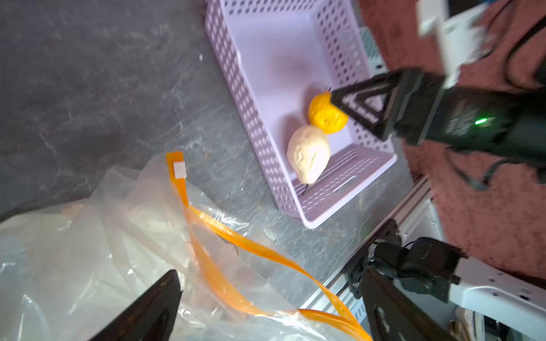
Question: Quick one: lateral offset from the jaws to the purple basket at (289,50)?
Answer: The TCP must translate sideways to align with the purple basket at (289,50), by 3.5 centimeters right.

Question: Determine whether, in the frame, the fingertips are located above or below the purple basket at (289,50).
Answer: The fingertips appear below the purple basket at (289,50) in the frame.

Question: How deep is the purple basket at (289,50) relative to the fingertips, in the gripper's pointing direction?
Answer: Measured along the approach axis, the fingertips are short of the purple basket at (289,50) by 36.6 centimeters.

